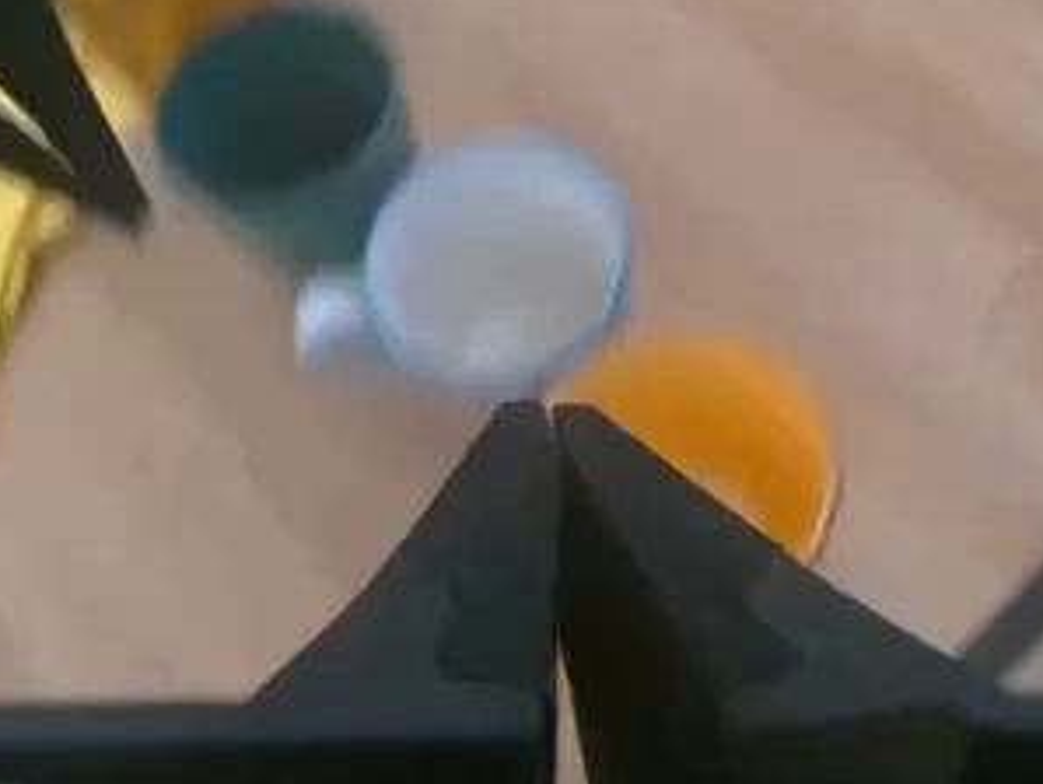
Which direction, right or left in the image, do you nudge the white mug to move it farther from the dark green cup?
right
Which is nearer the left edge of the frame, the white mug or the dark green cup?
the dark green cup
